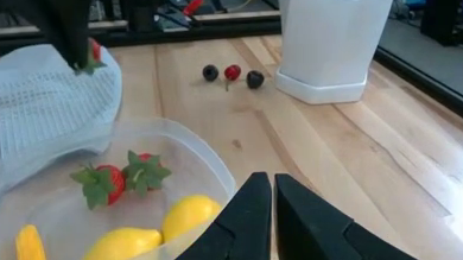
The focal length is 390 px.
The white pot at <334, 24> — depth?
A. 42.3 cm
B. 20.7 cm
A. 42.3 cm
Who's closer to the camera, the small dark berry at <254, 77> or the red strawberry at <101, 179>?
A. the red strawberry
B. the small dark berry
A. the red strawberry
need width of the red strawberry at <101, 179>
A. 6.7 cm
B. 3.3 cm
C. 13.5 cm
B. 3.3 cm
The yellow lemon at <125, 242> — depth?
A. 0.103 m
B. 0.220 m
B. 0.220 m
